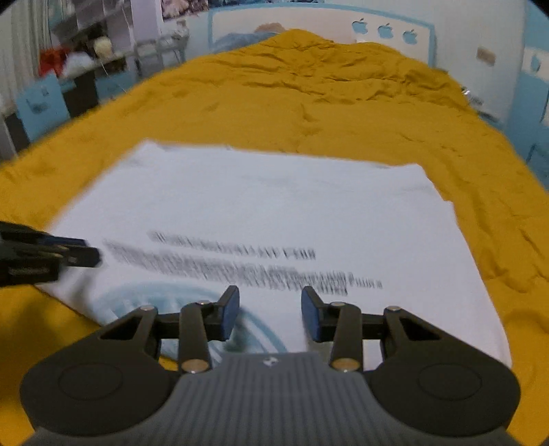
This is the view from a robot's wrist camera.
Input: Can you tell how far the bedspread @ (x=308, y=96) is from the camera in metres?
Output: approximately 0.672 meters
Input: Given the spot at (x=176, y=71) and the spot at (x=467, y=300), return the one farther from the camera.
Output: the spot at (x=176, y=71)
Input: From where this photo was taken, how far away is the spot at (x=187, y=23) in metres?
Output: approximately 1.455 meters
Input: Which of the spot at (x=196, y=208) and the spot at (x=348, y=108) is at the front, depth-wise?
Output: the spot at (x=196, y=208)
